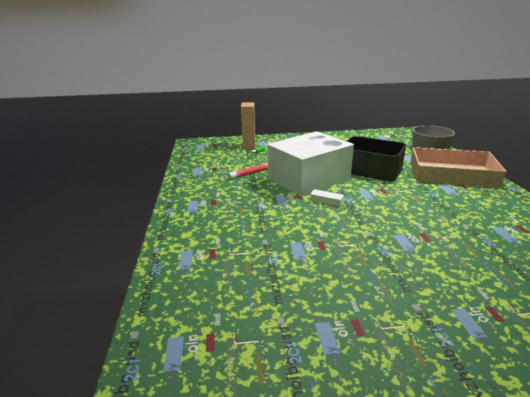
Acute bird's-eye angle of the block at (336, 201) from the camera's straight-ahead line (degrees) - 63 degrees
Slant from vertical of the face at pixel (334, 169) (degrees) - 0 degrees
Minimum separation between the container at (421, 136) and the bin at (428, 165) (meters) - 0.05 meters
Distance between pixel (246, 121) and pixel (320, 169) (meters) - 0.27 meters
